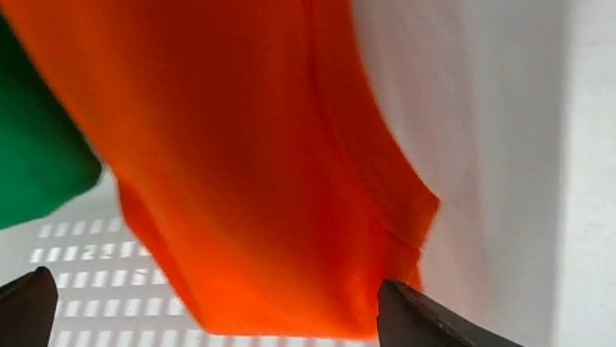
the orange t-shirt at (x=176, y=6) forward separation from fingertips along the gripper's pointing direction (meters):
0.033
